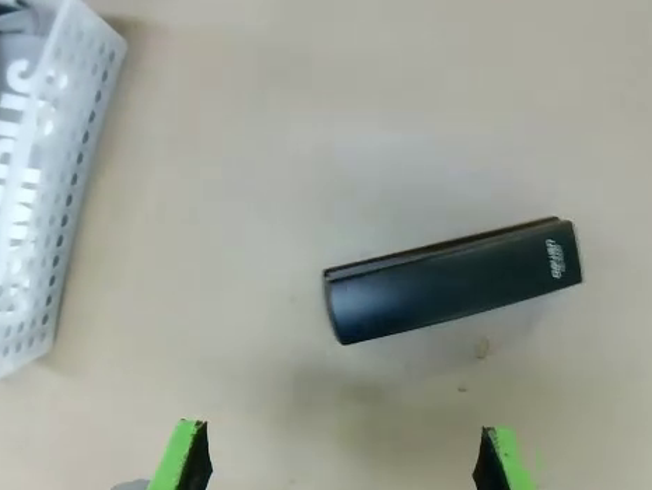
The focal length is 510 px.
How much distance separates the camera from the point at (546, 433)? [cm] 21.7 cm
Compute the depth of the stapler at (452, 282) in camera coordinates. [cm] 19.4 cm
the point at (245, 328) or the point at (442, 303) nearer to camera the point at (442, 303)
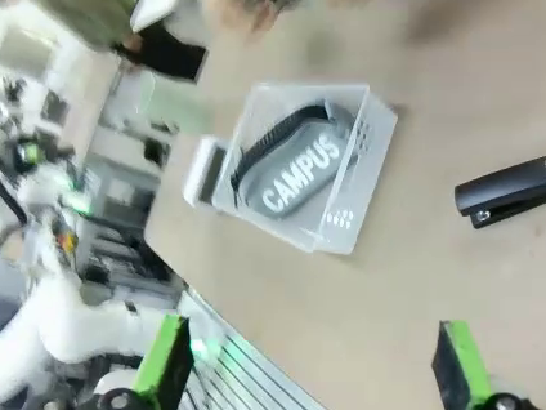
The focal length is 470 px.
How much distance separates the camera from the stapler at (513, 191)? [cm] 38.0 cm
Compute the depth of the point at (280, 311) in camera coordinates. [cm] 74.8 cm
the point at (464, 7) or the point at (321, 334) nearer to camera the point at (464, 7)
